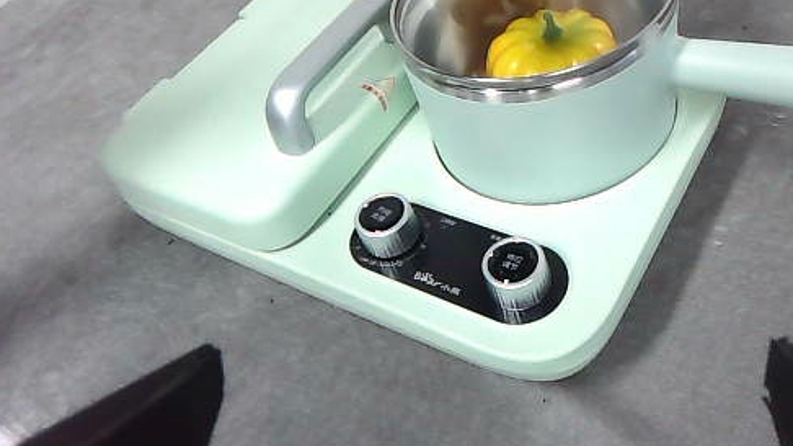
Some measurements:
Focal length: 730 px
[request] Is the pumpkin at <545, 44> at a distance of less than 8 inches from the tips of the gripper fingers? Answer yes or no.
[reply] No.
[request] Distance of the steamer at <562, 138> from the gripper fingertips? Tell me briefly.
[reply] Straight-line range from the fingertips to the steamer at <562, 138>: 10.5 inches.
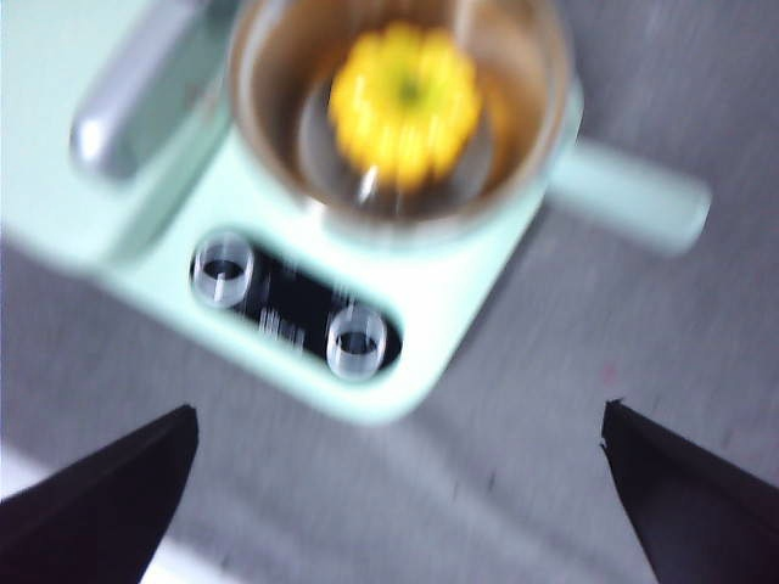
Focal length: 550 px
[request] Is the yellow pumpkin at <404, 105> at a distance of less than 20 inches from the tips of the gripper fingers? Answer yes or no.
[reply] Yes.
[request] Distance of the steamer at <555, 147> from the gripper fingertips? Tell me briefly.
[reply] Straight-line range from the fingertips to the steamer at <555, 147>: 6.6 inches.
